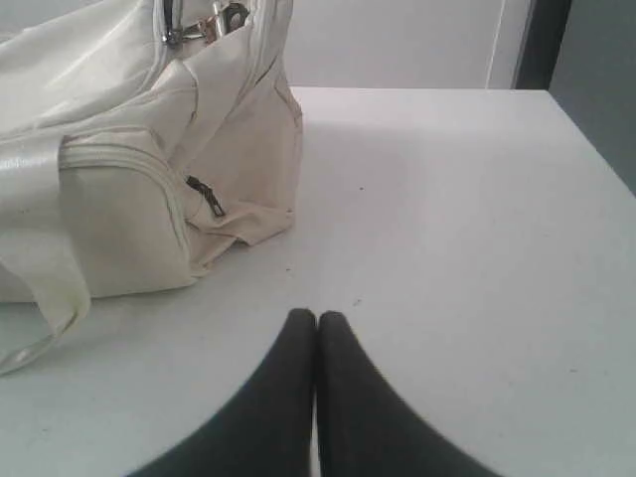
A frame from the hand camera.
Compare the point at <471, 19> with the point at <523, 321>: which one is closer to the camera?
Answer:
The point at <523, 321>.
If I'm looking through this camera, how far away is the point at <37, 398>? Answer in mm.
Answer:
Approximately 310 mm.
I'm trying to figure out if the point at <419, 321> or the point at <537, 31> is closer to the camera. Which?
Answer:
The point at <419, 321>.
Q: distance between the point at <418, 49> and the point at <523, 321>? Answer in mm.
Answer:
Approximately 649 mm.
Does the point at <361, 112> appear closer to the camera than the point at <418, 49> in this picture?
Answer:
Yes.
